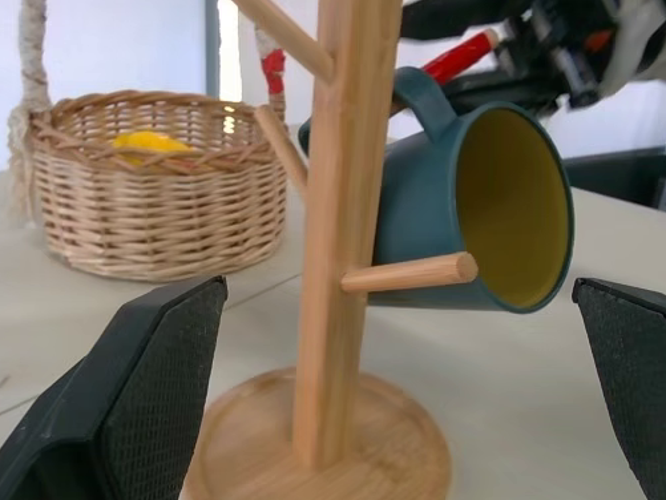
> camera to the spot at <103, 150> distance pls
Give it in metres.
~0.354 metres
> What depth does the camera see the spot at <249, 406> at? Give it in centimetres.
~27.4 centimetres
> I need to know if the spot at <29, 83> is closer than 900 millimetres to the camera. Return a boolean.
True
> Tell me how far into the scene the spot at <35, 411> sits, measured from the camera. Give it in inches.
~2.5 inches
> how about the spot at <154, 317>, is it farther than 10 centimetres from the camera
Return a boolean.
False
